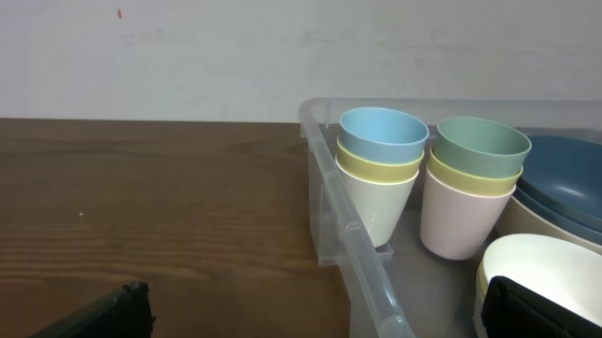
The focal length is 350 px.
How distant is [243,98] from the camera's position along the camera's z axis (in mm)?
591

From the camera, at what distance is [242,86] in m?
0.580

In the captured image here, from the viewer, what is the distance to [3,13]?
19.96 inches

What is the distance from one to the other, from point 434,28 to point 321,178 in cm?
44.1

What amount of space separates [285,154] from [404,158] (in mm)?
266

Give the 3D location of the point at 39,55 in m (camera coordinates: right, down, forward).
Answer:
(-0.396, -0.172, 0.537)

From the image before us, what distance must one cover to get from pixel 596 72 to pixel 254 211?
651mm

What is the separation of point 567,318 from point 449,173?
22.7 cm

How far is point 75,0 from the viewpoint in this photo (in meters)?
0.504

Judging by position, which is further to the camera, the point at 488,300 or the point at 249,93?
the point at 249,93

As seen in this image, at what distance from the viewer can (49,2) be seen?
50.3 centimetres

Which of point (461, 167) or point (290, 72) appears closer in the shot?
point (461, 167)

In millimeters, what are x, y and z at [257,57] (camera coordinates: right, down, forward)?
(-68, -176, 558)

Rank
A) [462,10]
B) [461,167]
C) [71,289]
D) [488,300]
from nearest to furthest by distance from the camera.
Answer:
[488,300] → [461,167] → [71,289] → [462,10]

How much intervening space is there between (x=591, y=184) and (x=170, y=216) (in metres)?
0.463

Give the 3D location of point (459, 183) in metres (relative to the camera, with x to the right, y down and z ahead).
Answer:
(0.128, 0.012, 0.279)

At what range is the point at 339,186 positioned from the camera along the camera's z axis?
0.679 ft

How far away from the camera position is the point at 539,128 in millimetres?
385

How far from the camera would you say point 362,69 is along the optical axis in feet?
1.894

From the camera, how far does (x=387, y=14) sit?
537mm

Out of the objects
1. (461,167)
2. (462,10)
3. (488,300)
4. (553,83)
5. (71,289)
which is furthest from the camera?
(553,83)

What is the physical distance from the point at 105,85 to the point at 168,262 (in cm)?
37.5

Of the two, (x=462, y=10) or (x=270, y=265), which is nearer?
(x=270, y=265)
